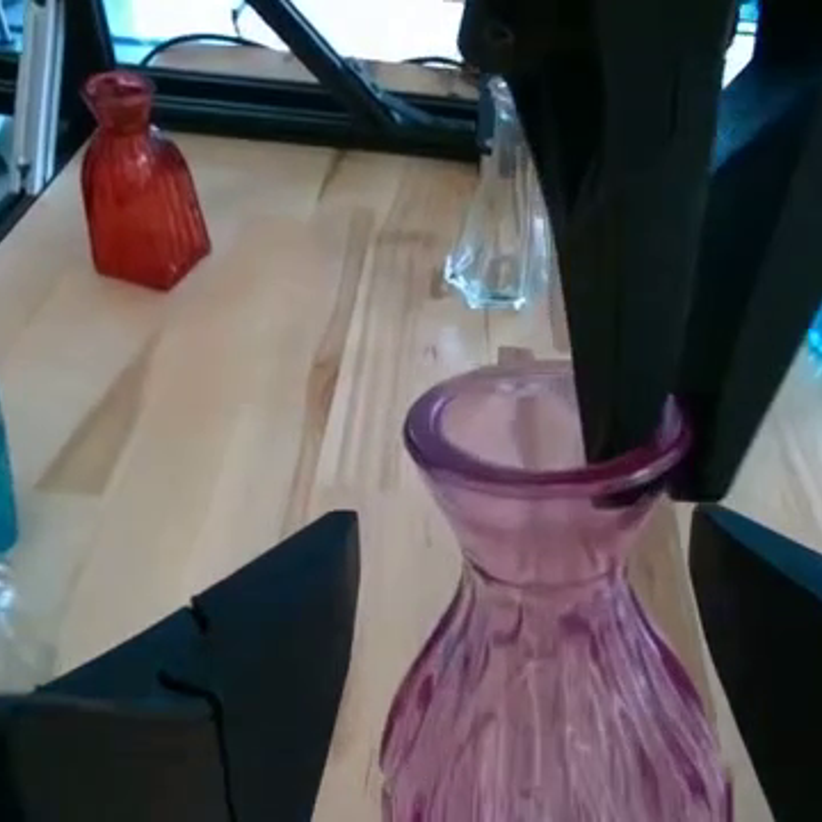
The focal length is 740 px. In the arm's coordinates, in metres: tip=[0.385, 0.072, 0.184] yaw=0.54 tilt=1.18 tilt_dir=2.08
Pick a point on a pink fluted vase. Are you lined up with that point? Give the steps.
Pink fluted vase: at (546, 581)
Spot straight below the gripper: below the picture
Gap right in the picture ≈ 0.000 m
Gap up in the picture ≈ -0.013 m (measured parallel to the ground, though from here the point appears above the landing spot)
Picture right, in the arm's axes = (cos(yaw), sin(yaw)) = (cos(0.54), sin(0.54)) = (0.858, 0.514)
Picture up, in the arm's axes = (-sin(yaw), cos(yaw)) = (-0.514, 0.858)
Move = gap right × picture right + gap up × picture up = 0.000 × (0.858, 0.514) + (-0.013) × (-0.514, 0.858) = (0.007, -0.011) m
New position = tip + move = (0.385, 0.072) + (0.007, -0.011) = (0.392, 0.061) m
Length of the move = √(0.007² + (-0.011)²) = 0.013 m
Lined up (within 0.02 m)? 0.013 < 0.02, so yes
